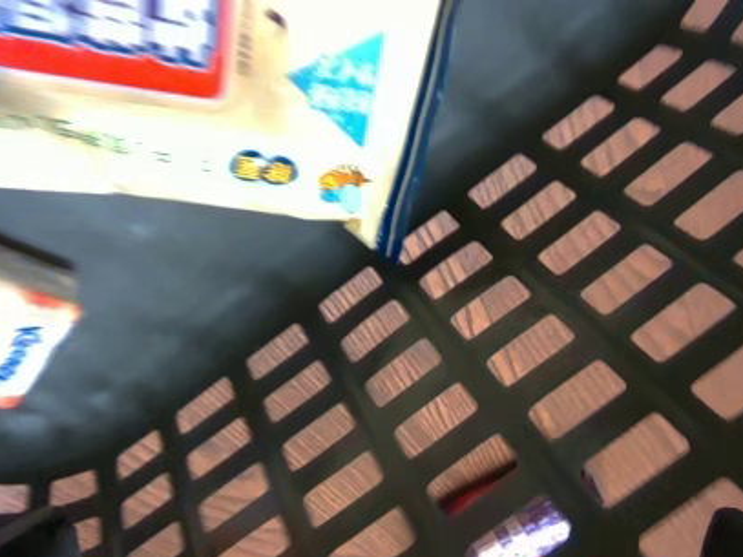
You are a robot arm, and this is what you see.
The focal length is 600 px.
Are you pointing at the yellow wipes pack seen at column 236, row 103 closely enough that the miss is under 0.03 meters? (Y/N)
N
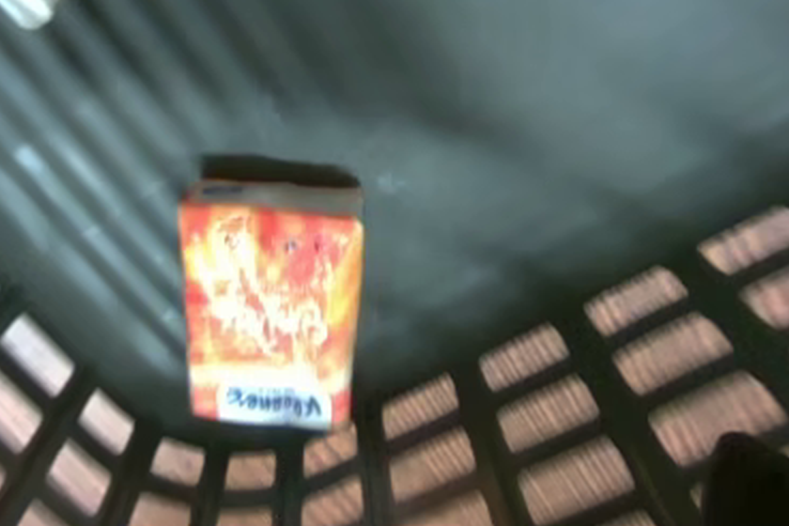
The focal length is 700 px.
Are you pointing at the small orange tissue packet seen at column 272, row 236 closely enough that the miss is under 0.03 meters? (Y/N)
Y
